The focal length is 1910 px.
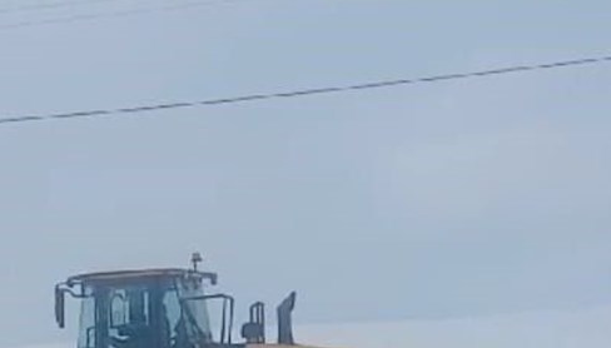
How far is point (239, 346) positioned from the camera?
19479 mm

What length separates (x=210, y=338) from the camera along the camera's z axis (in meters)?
19.9

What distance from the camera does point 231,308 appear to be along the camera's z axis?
66.5 feet

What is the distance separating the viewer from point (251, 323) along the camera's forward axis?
66.2 ft

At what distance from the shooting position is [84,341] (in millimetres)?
19675
